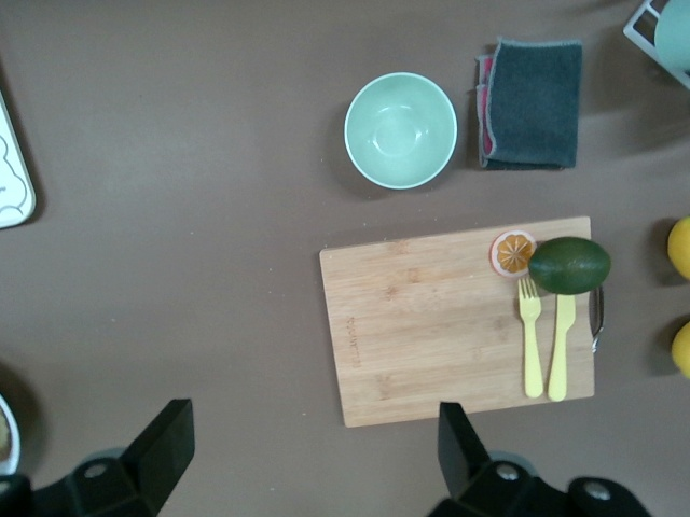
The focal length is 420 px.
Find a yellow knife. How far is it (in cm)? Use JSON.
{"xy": [560, 345], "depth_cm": 51.8}
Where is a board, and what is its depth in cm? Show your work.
Location: (431, 324)
Opposite edges: (453, 233), (477, 412)
Apparent span = √((477 − 453)² + (412 − 233)²) = 181 px
Actual span ≈ 23.7 cm
Distance from the camera = focal length × actual span / apparent span = 420 × 23.7 / 181 = 55.0 cm
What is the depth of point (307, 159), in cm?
49.8
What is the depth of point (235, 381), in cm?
54.9
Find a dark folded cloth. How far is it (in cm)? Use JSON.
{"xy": [528, 105], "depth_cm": 46.9}
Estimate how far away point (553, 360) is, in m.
0.523
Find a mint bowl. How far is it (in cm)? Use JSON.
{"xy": [399, 129], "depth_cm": 48.0}
